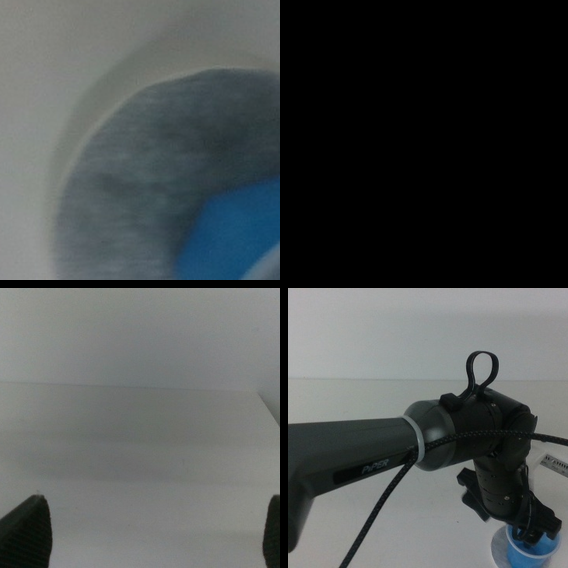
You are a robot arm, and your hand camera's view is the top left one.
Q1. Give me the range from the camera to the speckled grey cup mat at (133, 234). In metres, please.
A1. Roughly 0.157 m.

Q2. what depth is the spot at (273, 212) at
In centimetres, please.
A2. About 15.7 cm.

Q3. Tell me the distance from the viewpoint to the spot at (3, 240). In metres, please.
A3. I'd estimate 0.156 m.

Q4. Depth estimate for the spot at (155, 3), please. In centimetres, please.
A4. Roughly 15.2 cm from the viewpoint.

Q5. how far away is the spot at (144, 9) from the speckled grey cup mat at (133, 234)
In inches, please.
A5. Around 2.2 in, point to point.

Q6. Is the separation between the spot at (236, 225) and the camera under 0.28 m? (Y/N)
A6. Y

